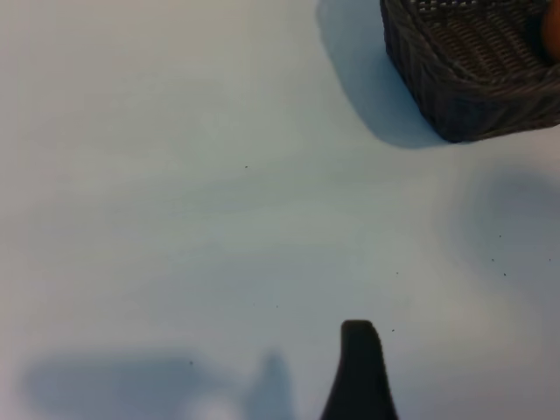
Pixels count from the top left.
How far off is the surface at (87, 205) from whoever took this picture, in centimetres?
38.7 cm
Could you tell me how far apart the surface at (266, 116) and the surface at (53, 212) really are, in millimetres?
207 mm
